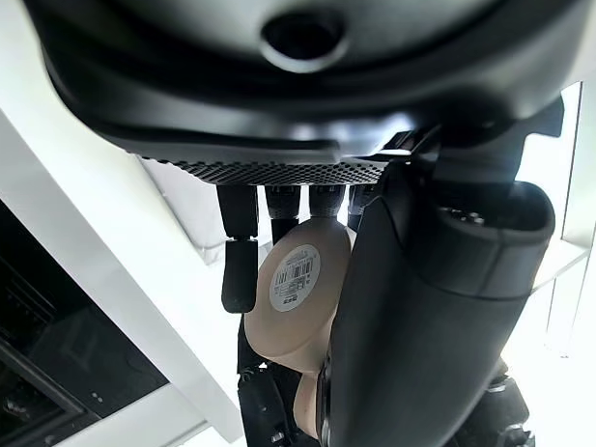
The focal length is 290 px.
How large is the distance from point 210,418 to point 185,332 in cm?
15.0

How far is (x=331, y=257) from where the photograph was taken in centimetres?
12.0

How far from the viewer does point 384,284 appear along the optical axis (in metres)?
0.064

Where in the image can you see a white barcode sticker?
(297,278)

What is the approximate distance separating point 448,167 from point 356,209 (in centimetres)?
9.4

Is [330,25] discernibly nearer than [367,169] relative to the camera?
Yes

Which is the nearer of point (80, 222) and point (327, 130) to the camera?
point (327, 130)

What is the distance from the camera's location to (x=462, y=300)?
5.5 cm

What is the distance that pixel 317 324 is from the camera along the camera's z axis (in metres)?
0.106

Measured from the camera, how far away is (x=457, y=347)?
60 millimetres

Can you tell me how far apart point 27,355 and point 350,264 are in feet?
1.368

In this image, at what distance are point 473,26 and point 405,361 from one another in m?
0.064

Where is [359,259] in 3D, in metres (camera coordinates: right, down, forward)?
(0.016, 0.009, 0.073)

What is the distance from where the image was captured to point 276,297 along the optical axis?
13.3 cm

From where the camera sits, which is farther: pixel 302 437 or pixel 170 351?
pixel 170 351

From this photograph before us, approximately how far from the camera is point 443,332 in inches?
2.32

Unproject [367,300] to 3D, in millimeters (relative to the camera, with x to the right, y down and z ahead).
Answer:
(17, 19, 69)

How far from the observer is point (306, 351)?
108 mm
